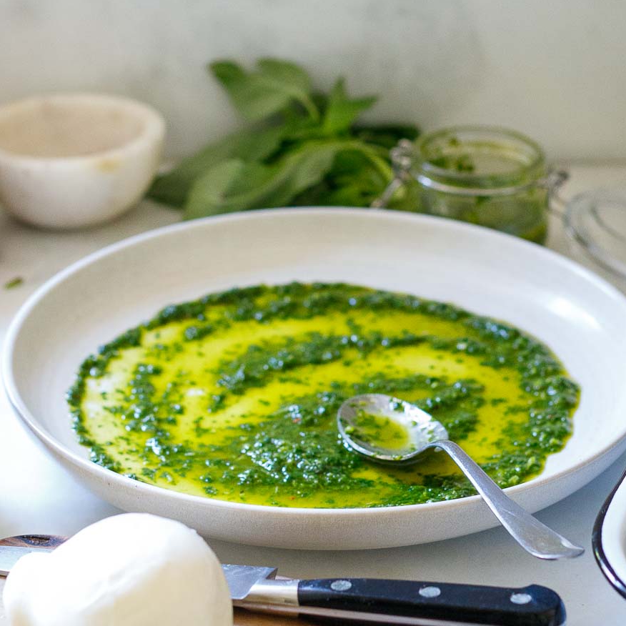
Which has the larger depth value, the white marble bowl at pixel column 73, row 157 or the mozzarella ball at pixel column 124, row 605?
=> The white marble bowl.
